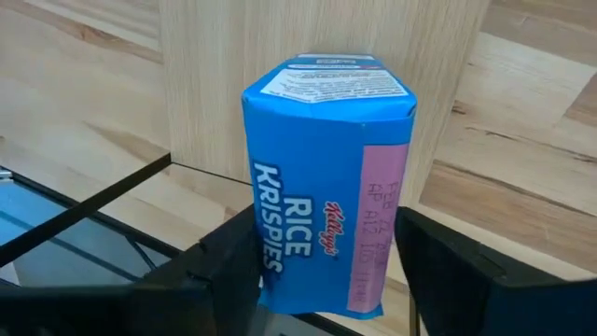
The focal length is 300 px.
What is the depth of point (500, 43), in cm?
19.1
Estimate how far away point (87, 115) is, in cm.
32.2
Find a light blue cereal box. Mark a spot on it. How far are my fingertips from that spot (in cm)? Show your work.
Where the fingertips would meet: at (333, 219), depth ~ 10.9 cm
Light blue cereal box: at (322, 215), depth ~ 8.3 cm
Forward = object depth - fingertip depth = 8.3 - 10.9 = -2.6 cm
Right of the fingertips ~ -0.6 cm
Down from the fingertips ~ -0.6 cm
Straight-line distance = sqrt(forward**2 + right**2 + down**2) = sqrt((-2.6)**2 + (-0.6)**2 + (-0.6)**2) = 2.7 cm
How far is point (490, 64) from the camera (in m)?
0.198
